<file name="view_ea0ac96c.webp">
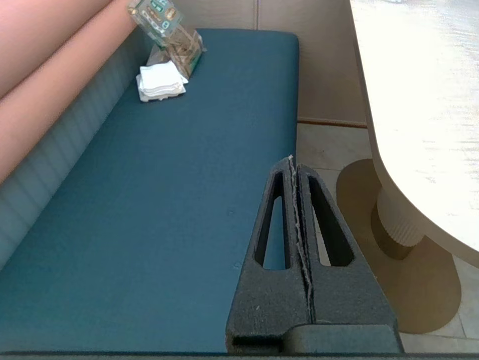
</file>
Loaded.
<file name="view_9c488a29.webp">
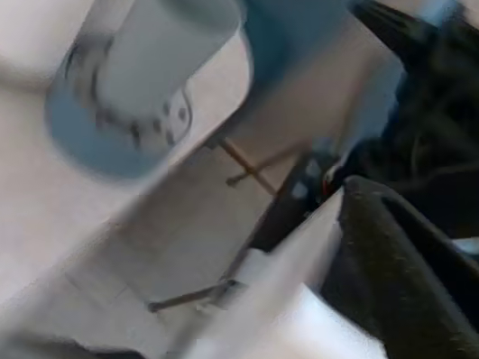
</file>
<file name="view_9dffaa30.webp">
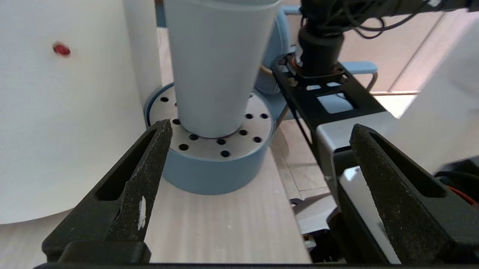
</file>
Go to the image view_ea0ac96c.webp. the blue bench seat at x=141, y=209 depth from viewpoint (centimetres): 62.4
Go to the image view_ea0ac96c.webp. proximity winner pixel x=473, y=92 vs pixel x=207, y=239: pixel x=473, y=92
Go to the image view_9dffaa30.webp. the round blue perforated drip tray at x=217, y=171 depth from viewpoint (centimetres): 20.7
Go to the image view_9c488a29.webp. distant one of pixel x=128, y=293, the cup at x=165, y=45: pixel x=128, y=293
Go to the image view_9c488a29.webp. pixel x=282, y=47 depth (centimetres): 140.8
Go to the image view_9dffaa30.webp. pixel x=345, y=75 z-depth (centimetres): 50.1
